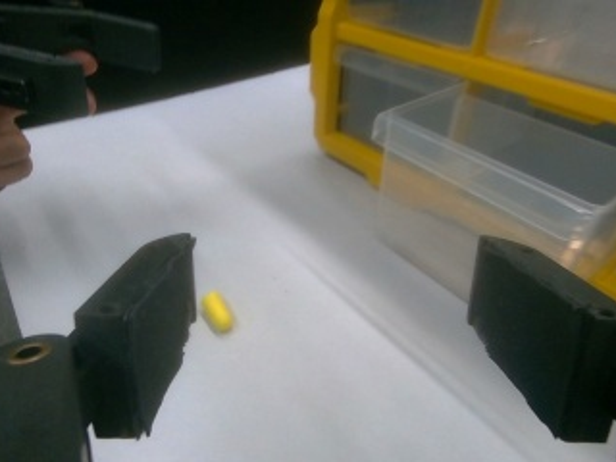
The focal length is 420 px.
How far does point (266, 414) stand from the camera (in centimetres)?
20.2

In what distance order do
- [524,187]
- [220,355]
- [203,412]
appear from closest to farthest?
[524,187] < [203,412] < [220,355]

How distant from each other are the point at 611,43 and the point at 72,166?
1.351 ft

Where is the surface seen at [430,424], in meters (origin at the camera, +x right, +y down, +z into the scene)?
(0.058, 0.093, 0.202)

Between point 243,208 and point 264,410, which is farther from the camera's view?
point 243,208

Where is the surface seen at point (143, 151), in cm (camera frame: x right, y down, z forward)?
(-16.4, -7.9, 40.9)

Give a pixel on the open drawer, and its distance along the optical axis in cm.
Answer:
(511, 183), 18.0 cm

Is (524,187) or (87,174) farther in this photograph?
(87,174)

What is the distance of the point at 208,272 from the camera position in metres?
0.279

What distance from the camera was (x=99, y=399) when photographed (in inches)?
2.61

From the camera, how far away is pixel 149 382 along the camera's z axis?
0.070m

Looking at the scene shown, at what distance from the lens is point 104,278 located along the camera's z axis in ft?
0.897

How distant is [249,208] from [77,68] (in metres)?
0.187

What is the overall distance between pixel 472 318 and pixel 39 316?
254mm

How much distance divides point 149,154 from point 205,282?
0.190 metres

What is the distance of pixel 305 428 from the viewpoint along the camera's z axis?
198mm

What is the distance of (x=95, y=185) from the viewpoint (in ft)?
1.176

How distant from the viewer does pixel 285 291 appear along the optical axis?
266mm
